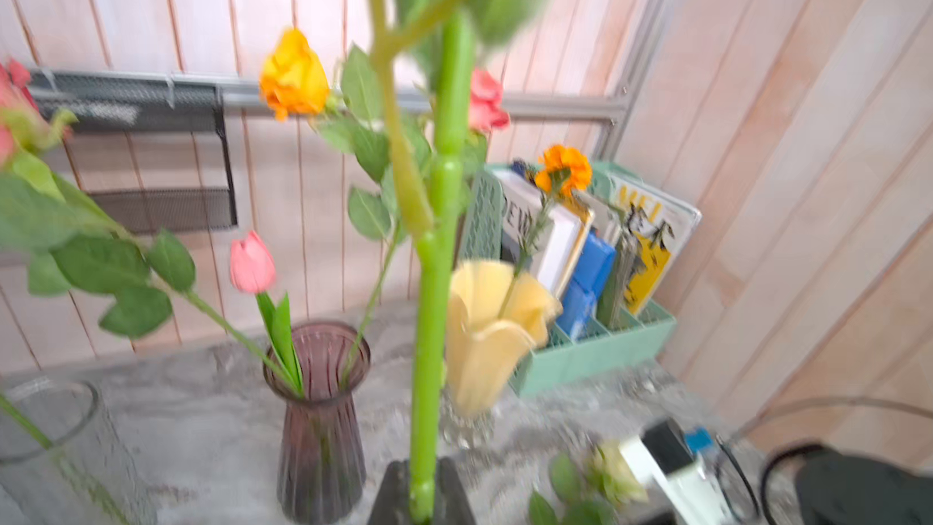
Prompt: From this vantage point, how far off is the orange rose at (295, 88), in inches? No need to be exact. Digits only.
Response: 12

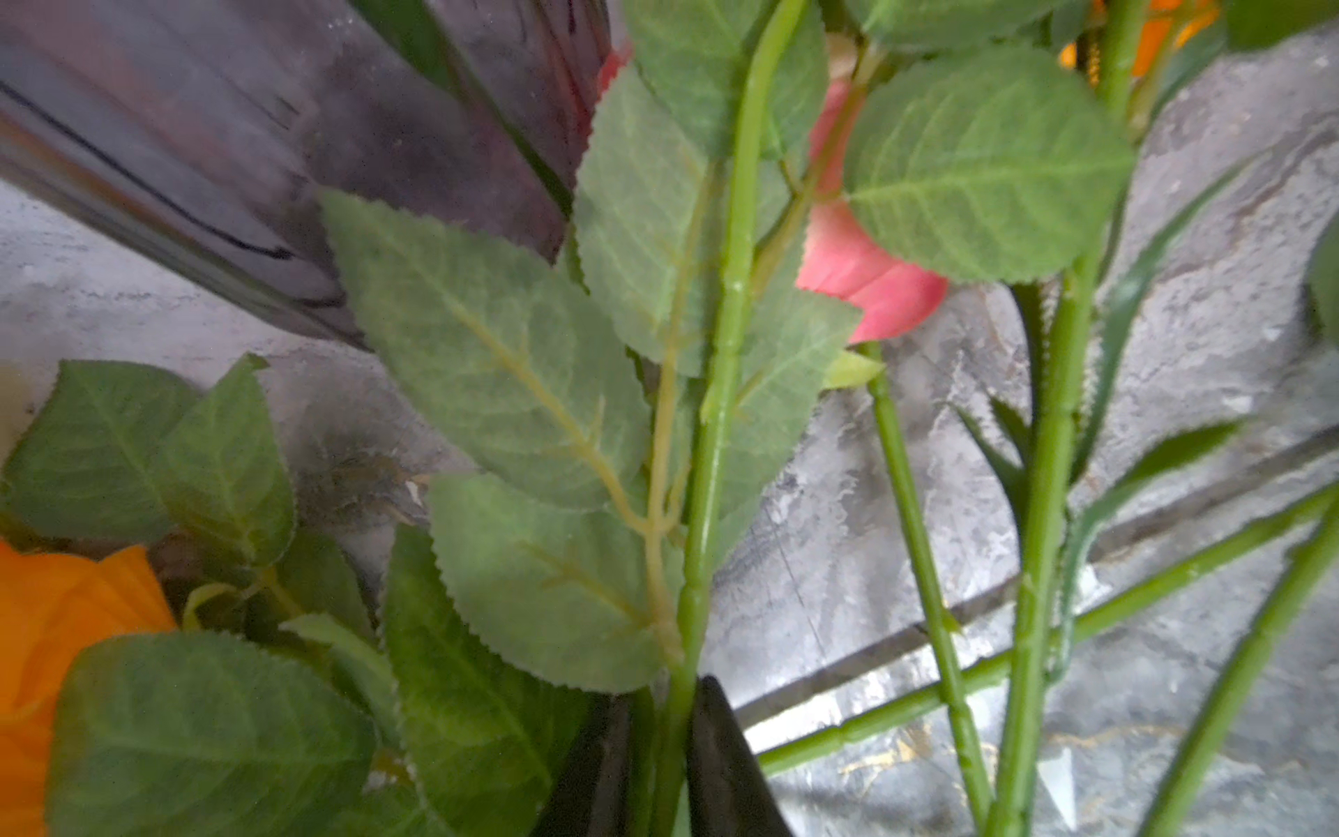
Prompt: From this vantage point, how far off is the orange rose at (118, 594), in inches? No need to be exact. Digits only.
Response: 4

